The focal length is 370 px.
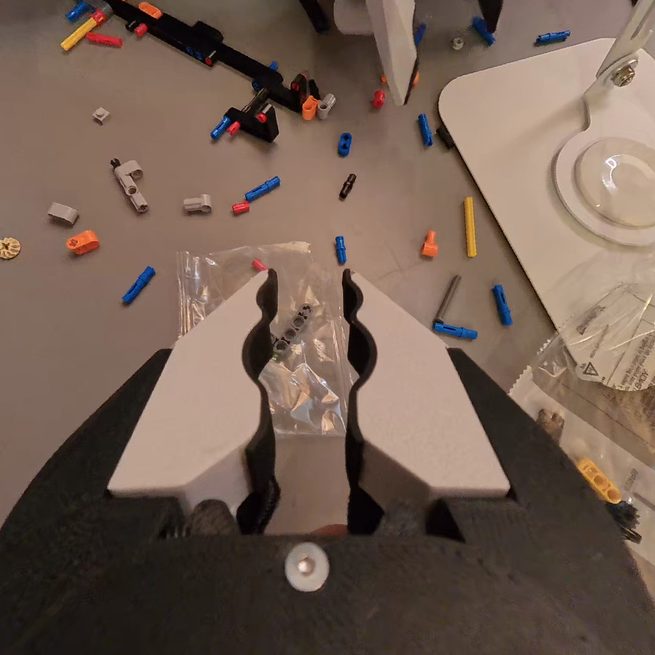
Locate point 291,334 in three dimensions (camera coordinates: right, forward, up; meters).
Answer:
(-0.021, 0.201, -0.003)

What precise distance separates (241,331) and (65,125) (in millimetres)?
239

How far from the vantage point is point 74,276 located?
20.7 centimetres

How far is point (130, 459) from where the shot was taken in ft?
0.218

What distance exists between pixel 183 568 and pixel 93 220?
0.228 m

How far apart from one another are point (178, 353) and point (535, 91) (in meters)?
0.300

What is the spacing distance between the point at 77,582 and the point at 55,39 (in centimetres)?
34.7

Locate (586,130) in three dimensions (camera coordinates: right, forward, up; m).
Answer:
(0.169, 0.246, 0.130)

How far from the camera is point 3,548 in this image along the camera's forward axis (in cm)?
5.4

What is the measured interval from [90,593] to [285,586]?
0.024m

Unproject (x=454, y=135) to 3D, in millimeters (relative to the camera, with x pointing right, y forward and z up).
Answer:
(83, 244, 128)

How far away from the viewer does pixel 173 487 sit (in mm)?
63

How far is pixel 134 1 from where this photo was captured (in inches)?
10.11

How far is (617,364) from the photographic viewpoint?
0.700 ft

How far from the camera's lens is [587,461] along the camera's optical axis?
19.7 cm

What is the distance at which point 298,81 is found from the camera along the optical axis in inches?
8.69

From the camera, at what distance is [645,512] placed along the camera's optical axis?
0.197 m

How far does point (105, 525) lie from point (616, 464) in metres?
0.235
